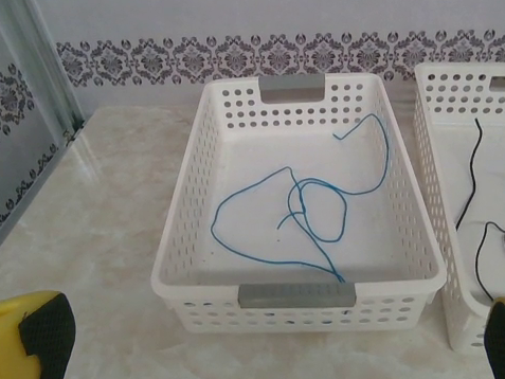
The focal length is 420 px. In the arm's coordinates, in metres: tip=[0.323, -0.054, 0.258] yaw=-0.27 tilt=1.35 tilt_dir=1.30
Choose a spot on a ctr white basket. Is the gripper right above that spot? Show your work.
Ctr white basket: pixel (442, 192)
Going straight down, the gripper lands: below the picture
Gap right in the picture ≈ 0.131 m
Gap up in the picture ≈ 0.203 m
Picture right, in the arm's axes = (cos(yaw), sin(yaw)) = (cos(-0.27), sin(-0.27)) = (0.964, -0.267)
Picture up, in the arm's axes = (-sin(yaw), cos(yaw)) = (0.267, 0.964)
Move = gap right * picture right + gap up * picture up = 0.131 * (0.964, -0.267) + 0.203 * (0.267, 0.964) = (0.180, 0.161) m
Target = tip + move = (0.323, -0.054) + (0.180, 0.161) = (0.503, 0.107) m
Distance to move = sqrt(0.180^2 + 0.161^2) = 0.241 m
Lined up (within 0.02 m)? 0.241 >= 0.02, so no
